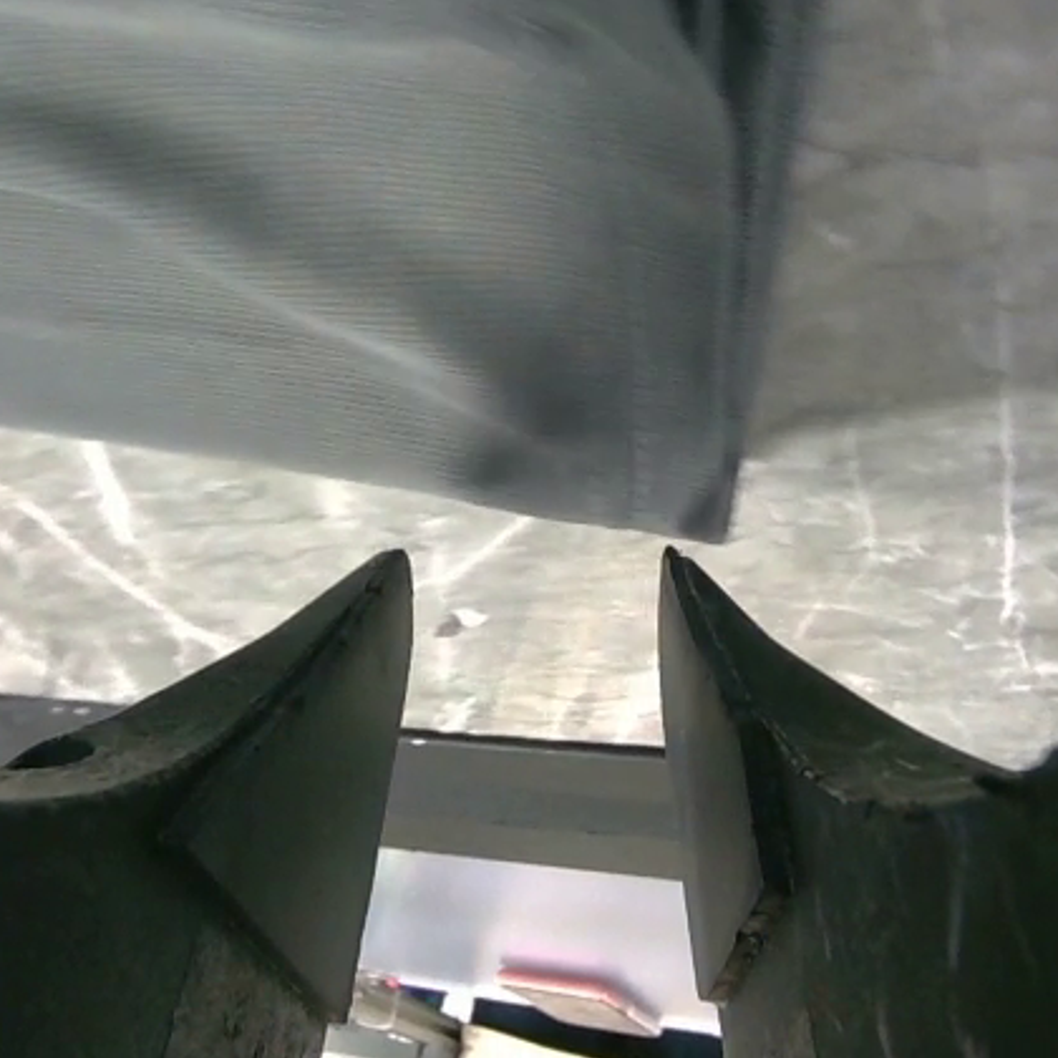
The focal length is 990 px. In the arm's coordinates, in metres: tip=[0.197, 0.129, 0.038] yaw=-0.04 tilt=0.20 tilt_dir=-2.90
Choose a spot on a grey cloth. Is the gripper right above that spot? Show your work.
Grey cloth: pixel (353, 167)
Where the gripper would land: (559, 466)
Offset right in the image ≈ -0.026 m
Offset up in the image ≈ 0.053 m
Image right, in the arm's axes = (cos(yaw), sin(yaw)) = (cos(-0.04), sin(-0.04)) = (0.999, -0.040)
Image up, in the arm's axes = (-sin(yaw), cos(yaw)) = (0.040, 0.999)
Move = offset right × image right + offset up × image up = -0.026 × (0.999, -0.040) + 0.053 × (0.040, 0.999) = (-0.024, 0.054) m
New position = tip + move = (0.197, 0.129) + (-0.024, 0.054) = (0.173, 0.183) m
Length of the move = √((-0.024)² + 0.054²) = 0.059 m
Lined up (within 0.02 m)? 0.059 ≥ 0.02, so no
